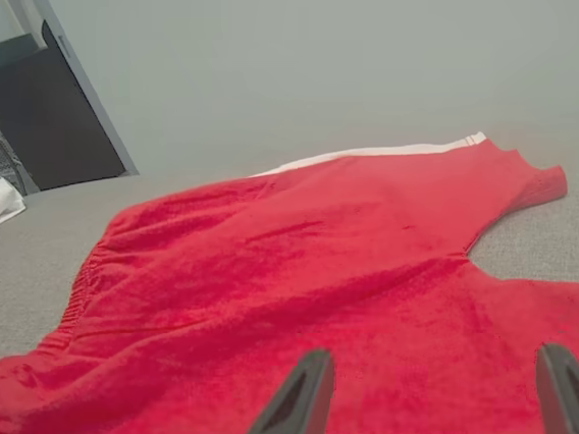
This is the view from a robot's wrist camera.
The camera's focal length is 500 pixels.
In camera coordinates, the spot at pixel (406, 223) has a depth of 30cm.
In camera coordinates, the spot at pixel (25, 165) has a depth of 161cm.
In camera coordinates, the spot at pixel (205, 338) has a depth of 24cm.
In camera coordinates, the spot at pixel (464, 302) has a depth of 22cm.
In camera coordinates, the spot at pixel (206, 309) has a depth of 28cm.
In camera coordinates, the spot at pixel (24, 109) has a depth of 166cm.
